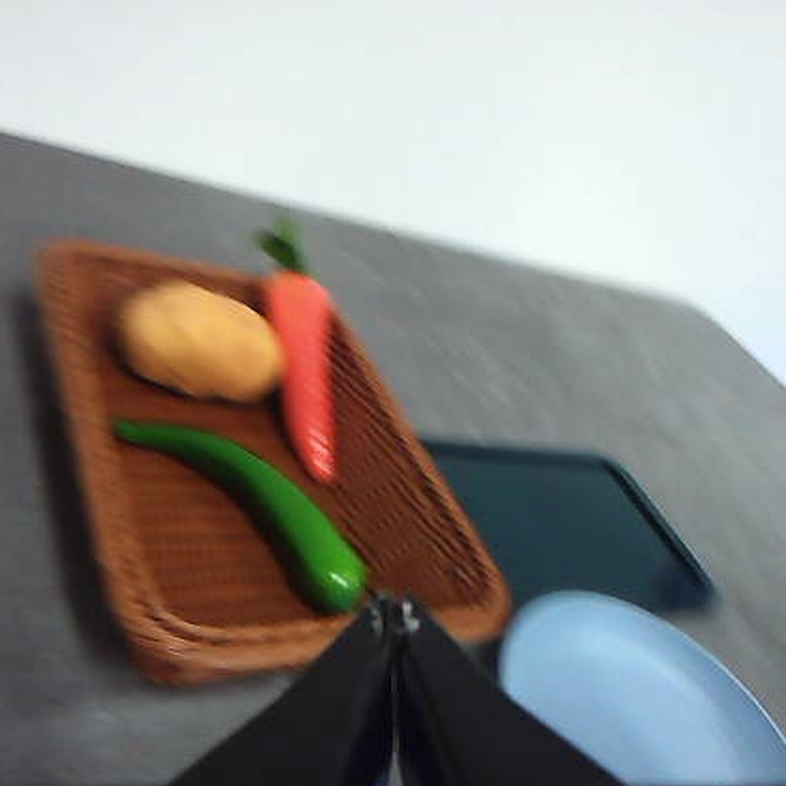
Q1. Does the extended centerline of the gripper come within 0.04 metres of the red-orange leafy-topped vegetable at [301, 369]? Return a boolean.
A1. False

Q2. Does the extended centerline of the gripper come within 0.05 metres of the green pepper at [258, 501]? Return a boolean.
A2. False

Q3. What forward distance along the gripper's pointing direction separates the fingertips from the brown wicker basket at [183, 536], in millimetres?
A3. Approx. 267 millimetres.

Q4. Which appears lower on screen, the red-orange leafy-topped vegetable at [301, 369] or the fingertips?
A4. The fingertips are lower in the photo.

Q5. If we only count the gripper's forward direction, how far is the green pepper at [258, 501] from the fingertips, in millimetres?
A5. About 287 millimetres along the axis.

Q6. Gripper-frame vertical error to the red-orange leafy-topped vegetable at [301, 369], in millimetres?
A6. It's 62 millimetres down.

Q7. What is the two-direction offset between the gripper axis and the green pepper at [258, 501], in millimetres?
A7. Aligning the claw with the green pepper at [258, 501] in the gripper's own frame takes 70 millimetres to the left and 105 millimetres down.

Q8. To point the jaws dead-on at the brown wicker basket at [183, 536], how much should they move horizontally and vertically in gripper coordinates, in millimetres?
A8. Go 104 millimetres to the left and 116 millimetres down.

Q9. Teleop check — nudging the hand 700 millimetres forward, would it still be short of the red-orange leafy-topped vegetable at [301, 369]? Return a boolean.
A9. False

